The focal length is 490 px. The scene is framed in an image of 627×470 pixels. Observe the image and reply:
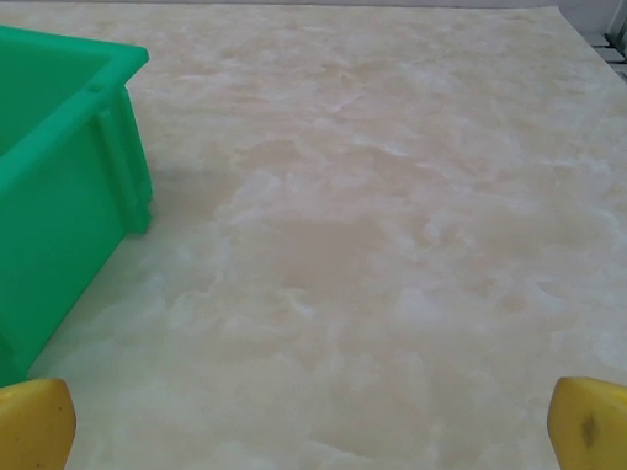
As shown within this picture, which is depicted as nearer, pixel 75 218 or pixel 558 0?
pixel 75 218

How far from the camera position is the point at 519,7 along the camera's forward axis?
1.432 ft

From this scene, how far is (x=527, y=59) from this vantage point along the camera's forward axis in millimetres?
369

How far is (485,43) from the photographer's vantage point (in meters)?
0.39

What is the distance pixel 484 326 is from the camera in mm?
204

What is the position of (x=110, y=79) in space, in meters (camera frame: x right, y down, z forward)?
(-0.078, -0.060, 0.182)

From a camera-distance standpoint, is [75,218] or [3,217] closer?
[3,217]

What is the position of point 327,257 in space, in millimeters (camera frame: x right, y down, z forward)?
(6, 10, 227)

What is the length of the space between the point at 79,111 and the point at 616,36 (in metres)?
0.48

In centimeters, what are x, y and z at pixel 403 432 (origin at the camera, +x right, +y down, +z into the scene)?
(3.2, 7.0, 17.3)

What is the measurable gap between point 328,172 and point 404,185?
4.2 centimetres

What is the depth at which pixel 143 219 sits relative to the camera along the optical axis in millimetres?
227

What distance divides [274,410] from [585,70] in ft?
1.12

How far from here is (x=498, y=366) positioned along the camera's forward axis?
7.54 inches

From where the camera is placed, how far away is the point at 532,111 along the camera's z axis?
0.32m

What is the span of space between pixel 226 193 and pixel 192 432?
12.4 centimetres

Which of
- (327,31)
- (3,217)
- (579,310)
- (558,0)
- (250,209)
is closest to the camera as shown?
(3,217)

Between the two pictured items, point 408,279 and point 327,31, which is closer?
point 408,279

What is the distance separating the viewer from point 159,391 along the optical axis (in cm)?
18.0

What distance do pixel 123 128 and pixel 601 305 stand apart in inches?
8.55

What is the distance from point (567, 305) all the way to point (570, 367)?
31 millimetres

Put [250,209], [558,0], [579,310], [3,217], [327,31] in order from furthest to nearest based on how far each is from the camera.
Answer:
[558,0] > [327,31] > [250,209] > [579,310] > [3,217]

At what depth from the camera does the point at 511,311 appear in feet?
0.69
